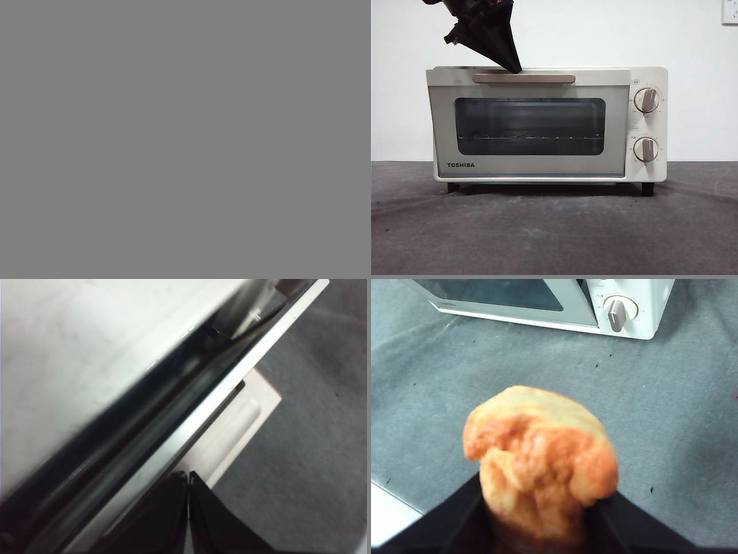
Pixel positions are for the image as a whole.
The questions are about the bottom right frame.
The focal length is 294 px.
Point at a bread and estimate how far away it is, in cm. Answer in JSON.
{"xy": [539, 452], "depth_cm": 7.5}
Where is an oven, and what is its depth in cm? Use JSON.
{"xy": [634, 300], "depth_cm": 29.3}
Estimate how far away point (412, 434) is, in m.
0.44
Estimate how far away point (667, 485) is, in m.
0.29
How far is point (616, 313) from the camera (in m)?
0.30
